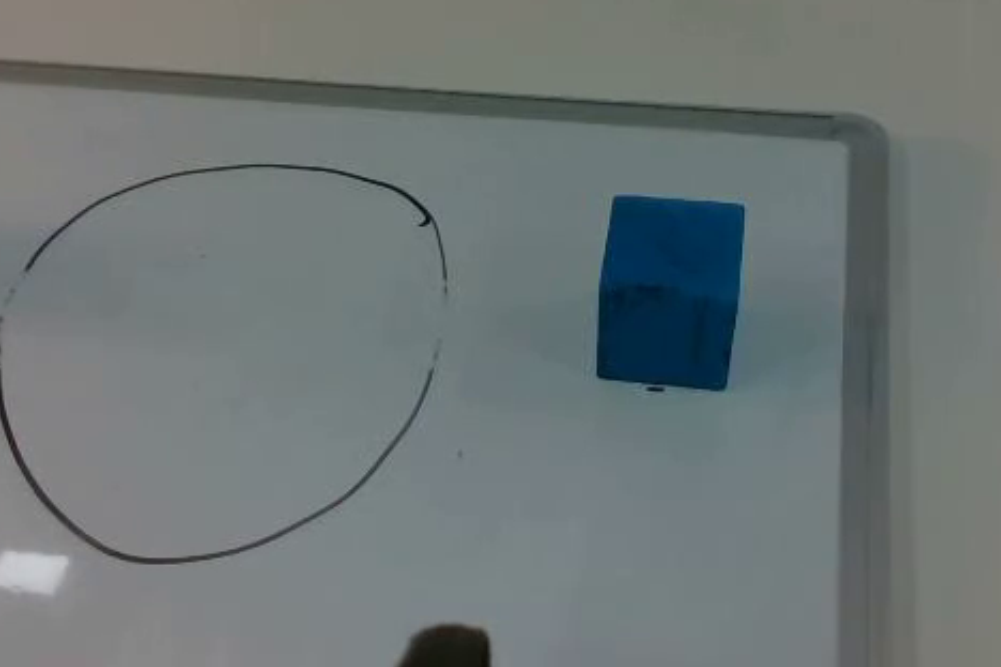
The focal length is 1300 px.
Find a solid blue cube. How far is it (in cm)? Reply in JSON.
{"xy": [672, 253], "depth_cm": 46.0}
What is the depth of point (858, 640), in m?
0.414
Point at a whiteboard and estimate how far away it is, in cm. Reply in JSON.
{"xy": [236, 345], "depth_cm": 51.1}
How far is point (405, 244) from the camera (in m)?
0.544
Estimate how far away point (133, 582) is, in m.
0.443
